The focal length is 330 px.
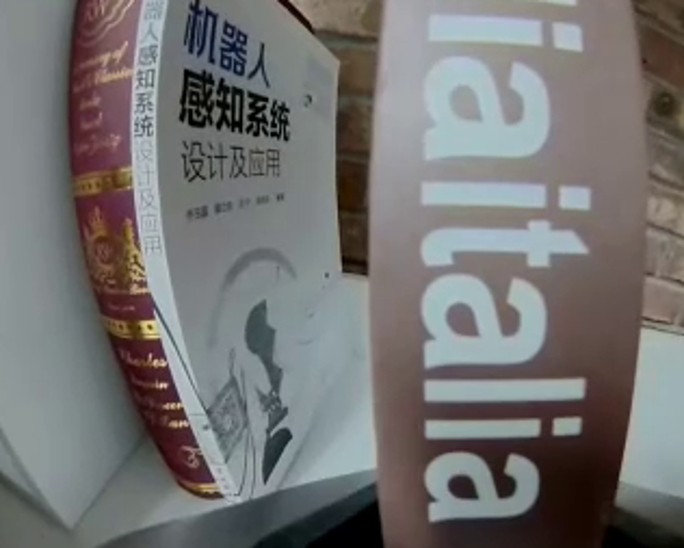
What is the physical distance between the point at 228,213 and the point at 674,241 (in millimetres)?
454

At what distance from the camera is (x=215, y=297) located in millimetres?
146

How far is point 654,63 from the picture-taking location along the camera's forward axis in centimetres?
21.6

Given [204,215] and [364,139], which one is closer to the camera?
[204,215]

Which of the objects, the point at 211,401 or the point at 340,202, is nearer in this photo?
the point at 211,401

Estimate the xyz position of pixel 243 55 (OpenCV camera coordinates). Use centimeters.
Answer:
(-5.0, -9.8, 14.3)

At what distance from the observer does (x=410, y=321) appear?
51 mm

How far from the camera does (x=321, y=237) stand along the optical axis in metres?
0.26

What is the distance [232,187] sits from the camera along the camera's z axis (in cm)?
15.4

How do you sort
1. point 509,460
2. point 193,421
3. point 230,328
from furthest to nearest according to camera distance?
point 230,328 > point 193,421 > point 509,460

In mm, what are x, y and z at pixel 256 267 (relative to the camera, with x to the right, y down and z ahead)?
(-44, -4, 178)

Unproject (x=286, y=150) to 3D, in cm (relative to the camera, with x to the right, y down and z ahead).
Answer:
(-3.5, -7.3, 19.9)

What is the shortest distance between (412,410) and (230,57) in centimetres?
15.5

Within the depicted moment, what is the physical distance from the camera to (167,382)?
5.76 inches

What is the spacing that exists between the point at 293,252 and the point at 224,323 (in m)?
0.08

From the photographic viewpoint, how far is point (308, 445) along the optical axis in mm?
218

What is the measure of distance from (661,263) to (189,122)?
18.25 inches

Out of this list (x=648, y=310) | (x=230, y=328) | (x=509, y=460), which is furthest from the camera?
(x=648, y=310)

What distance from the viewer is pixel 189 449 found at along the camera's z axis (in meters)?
0.16

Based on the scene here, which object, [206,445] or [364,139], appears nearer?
[206,445]

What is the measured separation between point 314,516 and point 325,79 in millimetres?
261

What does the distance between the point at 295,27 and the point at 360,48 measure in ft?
0.55

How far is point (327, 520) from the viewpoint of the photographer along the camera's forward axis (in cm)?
6.8
